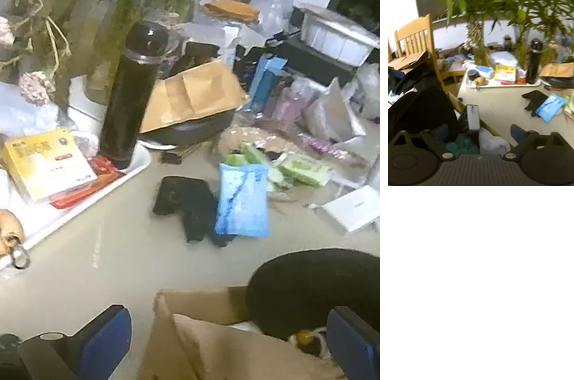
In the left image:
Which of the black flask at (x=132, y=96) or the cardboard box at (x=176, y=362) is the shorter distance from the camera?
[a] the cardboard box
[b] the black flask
[a]
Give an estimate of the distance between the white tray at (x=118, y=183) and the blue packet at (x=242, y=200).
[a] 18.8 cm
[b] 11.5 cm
[a]
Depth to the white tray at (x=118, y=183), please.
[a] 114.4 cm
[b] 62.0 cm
[b]
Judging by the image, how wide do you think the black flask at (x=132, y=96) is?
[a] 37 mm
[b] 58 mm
[b]
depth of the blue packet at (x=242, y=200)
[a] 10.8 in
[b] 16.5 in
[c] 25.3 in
[c]
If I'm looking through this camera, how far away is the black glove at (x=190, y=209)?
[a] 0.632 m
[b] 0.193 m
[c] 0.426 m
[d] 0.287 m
[a]
